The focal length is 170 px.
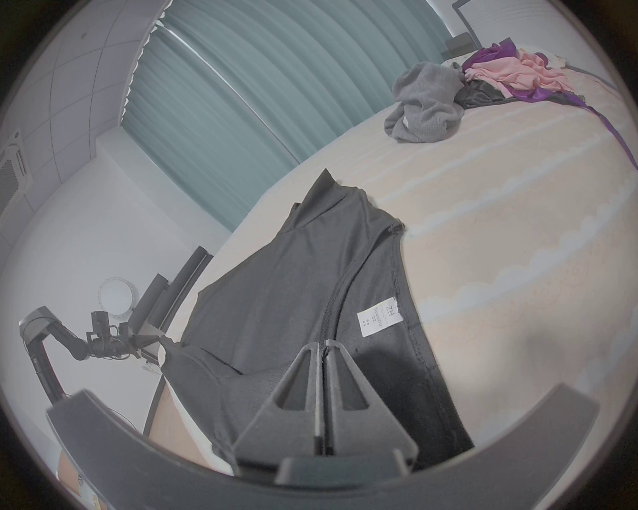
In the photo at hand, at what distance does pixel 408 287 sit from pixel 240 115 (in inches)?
76.28

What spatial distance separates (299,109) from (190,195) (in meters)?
1.983

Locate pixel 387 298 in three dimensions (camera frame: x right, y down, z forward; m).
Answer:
(0.050, 0.033, 0.120)

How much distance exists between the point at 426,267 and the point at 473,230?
0.049 meters

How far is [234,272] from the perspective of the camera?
0.400 m

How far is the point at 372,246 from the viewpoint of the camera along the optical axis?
15.5cm

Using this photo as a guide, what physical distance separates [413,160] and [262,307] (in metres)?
0.304

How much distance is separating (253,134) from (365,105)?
1.049 metres

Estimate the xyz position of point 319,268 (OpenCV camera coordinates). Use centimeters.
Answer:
(0.1, 1.5, 19.3)

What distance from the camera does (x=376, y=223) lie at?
0.165 metres

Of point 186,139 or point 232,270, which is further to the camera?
point 186,139

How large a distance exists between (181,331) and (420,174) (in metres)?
0.735

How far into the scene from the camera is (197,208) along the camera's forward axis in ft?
7.094

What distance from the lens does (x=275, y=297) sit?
8.43 inches

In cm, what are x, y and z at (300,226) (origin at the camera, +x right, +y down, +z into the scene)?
(-3.2, -4.9, 29.9)

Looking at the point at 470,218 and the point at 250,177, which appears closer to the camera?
the point at 470,218

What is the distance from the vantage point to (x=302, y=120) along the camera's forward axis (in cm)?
124.4

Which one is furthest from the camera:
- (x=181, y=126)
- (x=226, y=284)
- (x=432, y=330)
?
(x=181, y=126)

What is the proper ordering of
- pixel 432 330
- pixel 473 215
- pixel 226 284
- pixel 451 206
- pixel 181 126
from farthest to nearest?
pixel 181 126, pixel 226 284, pixel 451 206, pixel 473 215, pixel 432 330

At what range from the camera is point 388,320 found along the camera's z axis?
0.108m

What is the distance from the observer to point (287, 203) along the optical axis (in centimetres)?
52.6

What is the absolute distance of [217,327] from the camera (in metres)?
0.270

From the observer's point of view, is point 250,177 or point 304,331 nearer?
point 304,331
